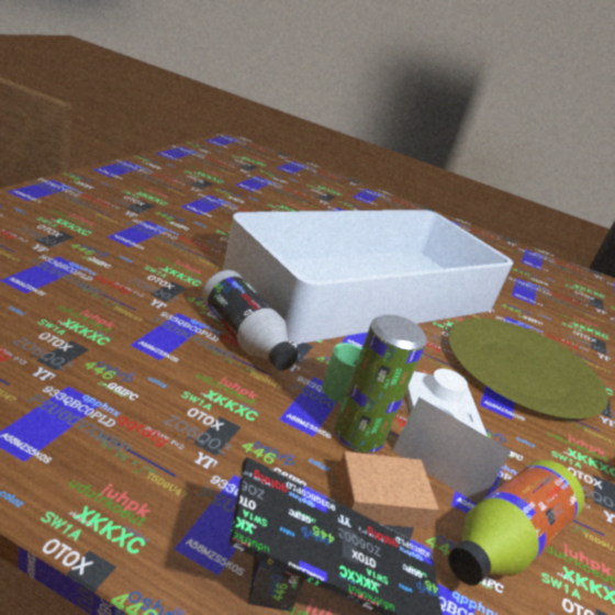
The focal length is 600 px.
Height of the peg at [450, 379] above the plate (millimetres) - 18 millimeters
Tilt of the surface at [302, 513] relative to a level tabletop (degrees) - 20 degrees
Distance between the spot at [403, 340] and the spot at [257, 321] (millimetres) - 189 millimeters
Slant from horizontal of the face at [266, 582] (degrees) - 90 degrees
